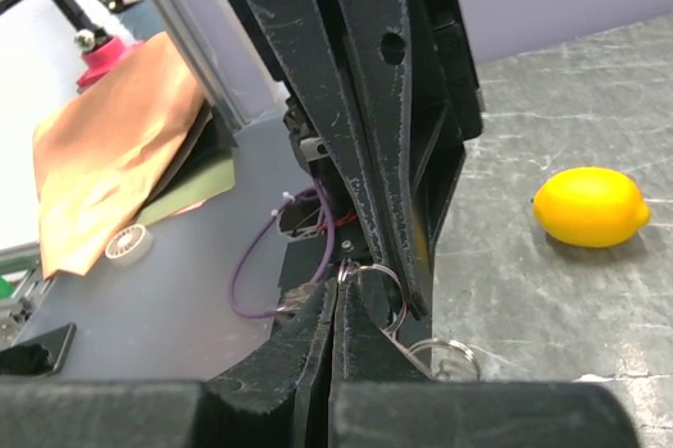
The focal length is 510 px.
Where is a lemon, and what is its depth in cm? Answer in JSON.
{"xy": [590, 205], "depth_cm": 39.8}
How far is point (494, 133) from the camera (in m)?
0.597
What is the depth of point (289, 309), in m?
0.492
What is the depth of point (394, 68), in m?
0.150
